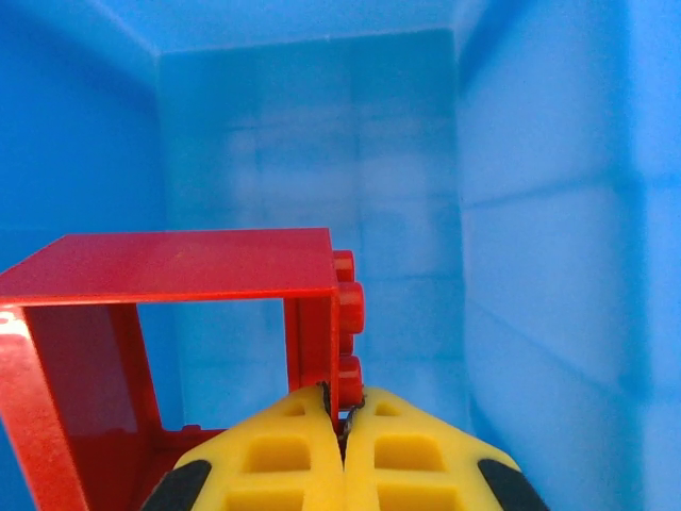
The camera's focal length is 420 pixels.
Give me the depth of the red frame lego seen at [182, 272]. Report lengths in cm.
Roughly 7.1 centimeters
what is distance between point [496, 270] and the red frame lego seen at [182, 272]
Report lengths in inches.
Roughly 4.2 inches
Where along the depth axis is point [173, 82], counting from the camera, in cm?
Roughly 17.6 centimeters
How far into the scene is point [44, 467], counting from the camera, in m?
Roughly 0.075 meters
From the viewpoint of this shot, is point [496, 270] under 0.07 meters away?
No
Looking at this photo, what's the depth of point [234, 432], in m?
Roughly 0.071 meters
